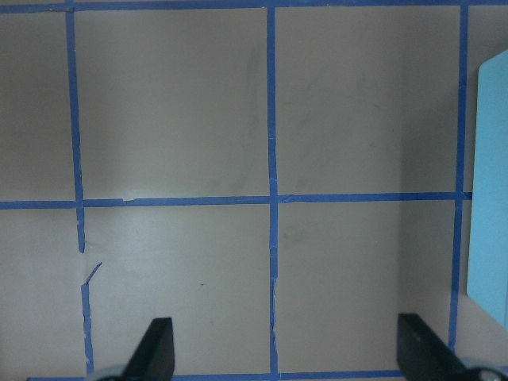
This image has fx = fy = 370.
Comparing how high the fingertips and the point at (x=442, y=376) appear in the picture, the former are higher.
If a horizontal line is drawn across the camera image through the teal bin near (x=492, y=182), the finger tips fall below it.
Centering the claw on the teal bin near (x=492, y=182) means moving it 10.3 inches right and 1.7 inches up.
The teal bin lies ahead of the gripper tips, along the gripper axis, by 10.5 inches.
